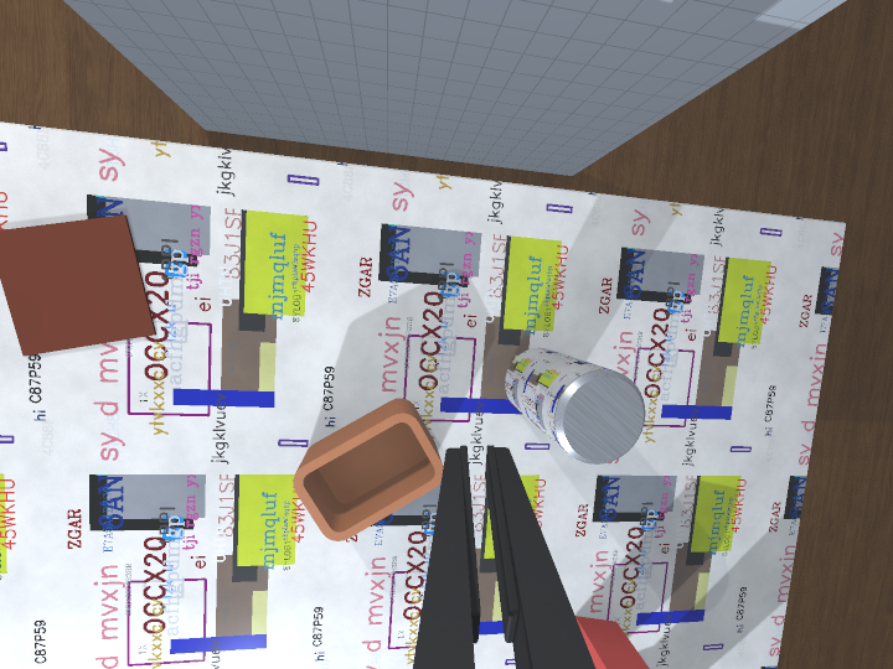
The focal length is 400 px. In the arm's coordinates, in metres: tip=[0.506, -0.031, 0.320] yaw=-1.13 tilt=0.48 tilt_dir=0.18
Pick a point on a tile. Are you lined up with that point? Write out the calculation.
Tile: pixel (73, 284)
Where the gripper would land: (415, 349)
Offset right in the picture ≈ -0.272 m
Offset up in the picture ≈ 0.061 m
Picture right, in the arm's axes = (cos(yaw), sin(yaw)) = (cos(-1.13), sin(-1.13)) = (0.427, -0.904)
Picture up, in the arm's axes = (-sin(yaw), cos(yaw)) = (0.904, 0.427)
Move = offset right × picture right + offset up × picture up = -0.272 × (0.427, -0.904) + 0.061 × (0.904, 0.427) = (-0.061, 0.272) m
New position = tip + move = (0.506, -0.031) + (-0.061, 0.272) = (0.445, 0.241) m
Distance to move = √((-0.061)² + 0.272²) = 0.279 m
Lined up (within 0.02 m)? 0.279 ≥ 0.02, so no
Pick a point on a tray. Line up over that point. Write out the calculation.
Tray: pixel (368, 470)
Where the gripper would land: (415, 349)
Offset right in the picture ≈ -0.045 m
Offset up in the picture ≈ -0.110 m
Picture right, in the arm's axes = (cos(yaw), sin(yaw)) = (cos(-1.13), sin(-1.13)) = (0.427, -0.904)
Picture up, in the arm's axes = (-sin(yaw), cos(yaw)) = (0.904, 0.427)
Move = offset right × picture right + offset up × picture up = -0.045 × (0.427, -0.904) + (-0.110) × (0.904, 0.427) = (-0.119, -0.006) m
New position = tip + move = (0.506, -0.031) + (-0.119, -0.006) = (0.387, -0.037) m
Distance to move = √((-0.119)² + (-0.006)²) = 0.119 m
Lined up before the move (within 0.02 m)? 0.119 ≥ 0.02, so no
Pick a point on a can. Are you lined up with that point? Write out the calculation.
Can: pixel (577, 404)
Where the gripper would land: (415, 349)
Offset right in the picture ≈ 0.097 m
Offset up in the picture ≈ -0.024 m
Picture right, in the arm's axes = (cos(yaw), sin(yaw)) = (cos(-1.13), sin(-1.13)) = (0.427, -0.904)
Picture up, in the arm's axes = (-sin(yaw), cos(yaw)) = (0.904, 0.427)
Move = offset right × picture right + offset up × picture up = 0.097 × (0.427, -0.904) + (-0.024) × (0.904, 0.427) = (0.020, -0.098) m
New position = tip + move = (0.506, -0.031) + (0.020, -0.098) = (0.526, -0.129) m
Distance to move = √(0.020² + (-0.098)²) = 0.100 m
Lined up (within 0.02 m)? 0.100 ≥ 0.02, so no
